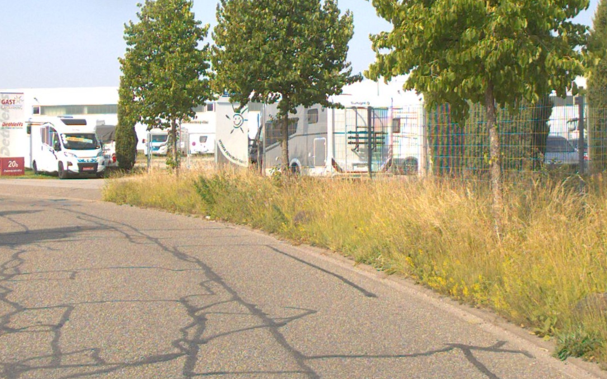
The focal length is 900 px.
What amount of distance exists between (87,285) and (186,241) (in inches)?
170

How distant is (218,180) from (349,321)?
458 inches

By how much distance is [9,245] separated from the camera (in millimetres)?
13003

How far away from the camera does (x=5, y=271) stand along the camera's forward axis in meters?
10.2

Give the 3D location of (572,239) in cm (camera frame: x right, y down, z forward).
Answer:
(241, 43, 821)

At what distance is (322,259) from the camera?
37.7 ft

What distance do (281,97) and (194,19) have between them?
7.98 m

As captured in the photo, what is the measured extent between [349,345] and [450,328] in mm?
965

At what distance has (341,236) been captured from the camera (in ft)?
41.1

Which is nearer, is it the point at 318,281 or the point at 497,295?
the point at 497,295

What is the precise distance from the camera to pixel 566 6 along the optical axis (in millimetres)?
9924

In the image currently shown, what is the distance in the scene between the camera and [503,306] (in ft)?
25.9

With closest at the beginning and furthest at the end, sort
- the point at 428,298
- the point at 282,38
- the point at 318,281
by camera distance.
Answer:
the point at 428,298, the point at 318,281, the point at 282,38

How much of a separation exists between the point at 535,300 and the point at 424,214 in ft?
11.5

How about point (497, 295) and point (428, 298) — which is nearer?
point (497, 295)

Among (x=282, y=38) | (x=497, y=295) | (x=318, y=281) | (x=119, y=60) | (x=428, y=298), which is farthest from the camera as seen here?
(x=119, y=60)

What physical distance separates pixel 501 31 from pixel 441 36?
984 millimetres

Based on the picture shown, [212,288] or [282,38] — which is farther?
[282,38]

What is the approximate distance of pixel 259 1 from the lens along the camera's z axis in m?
17.3

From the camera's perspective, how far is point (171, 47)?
24121 mm

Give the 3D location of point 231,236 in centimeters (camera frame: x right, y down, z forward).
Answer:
(-115, 71, 1434)

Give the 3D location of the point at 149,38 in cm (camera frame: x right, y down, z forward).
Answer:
(-411, -383, 2377)

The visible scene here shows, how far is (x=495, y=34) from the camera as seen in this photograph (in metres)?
9.80
